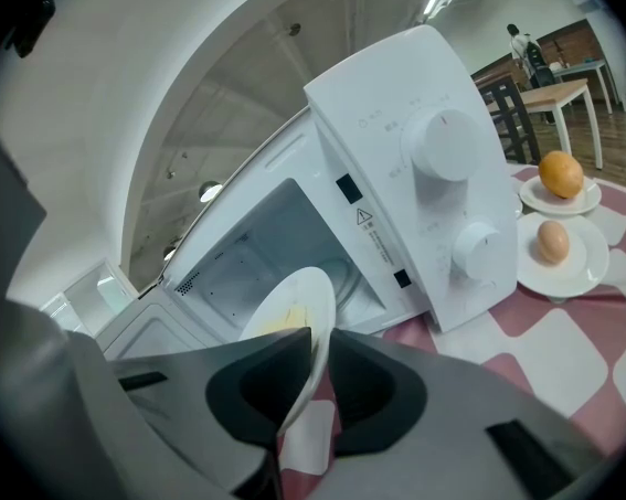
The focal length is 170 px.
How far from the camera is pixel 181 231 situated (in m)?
3.90

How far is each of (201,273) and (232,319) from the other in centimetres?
11.2

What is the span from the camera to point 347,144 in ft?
0.27

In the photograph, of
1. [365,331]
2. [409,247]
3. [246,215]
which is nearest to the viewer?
[409,247]

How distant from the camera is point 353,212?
5.05 inches

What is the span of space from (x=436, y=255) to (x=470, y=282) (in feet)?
0.18

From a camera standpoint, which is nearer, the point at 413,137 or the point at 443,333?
the point at 413,137

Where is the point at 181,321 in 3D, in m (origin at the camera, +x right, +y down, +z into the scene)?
(-0.216, 0.120, 0.225)

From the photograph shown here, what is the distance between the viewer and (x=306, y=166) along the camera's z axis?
117 millimetres

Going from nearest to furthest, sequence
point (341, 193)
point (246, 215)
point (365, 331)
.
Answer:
point (341, 193) < point (246, 215) < point (365, 331)

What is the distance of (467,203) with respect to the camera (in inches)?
3.15

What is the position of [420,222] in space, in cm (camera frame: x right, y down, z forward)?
(6.8, -1.7, 9.3)

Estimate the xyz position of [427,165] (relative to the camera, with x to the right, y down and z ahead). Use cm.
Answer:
(5.7, -4.2, 6.7)

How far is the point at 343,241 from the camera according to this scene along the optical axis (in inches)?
5.61

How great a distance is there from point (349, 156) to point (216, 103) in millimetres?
3102

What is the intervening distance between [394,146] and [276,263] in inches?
17.54

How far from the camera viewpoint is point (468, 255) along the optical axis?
8.3 cm

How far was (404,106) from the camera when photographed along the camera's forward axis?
6.4 cm

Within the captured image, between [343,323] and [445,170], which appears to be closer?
[445,170]

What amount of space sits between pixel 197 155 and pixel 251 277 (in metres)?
3.38

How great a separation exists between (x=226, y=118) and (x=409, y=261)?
3.44m

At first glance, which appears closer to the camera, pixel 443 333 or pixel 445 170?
pixel 445 170

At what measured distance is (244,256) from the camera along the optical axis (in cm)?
42.4
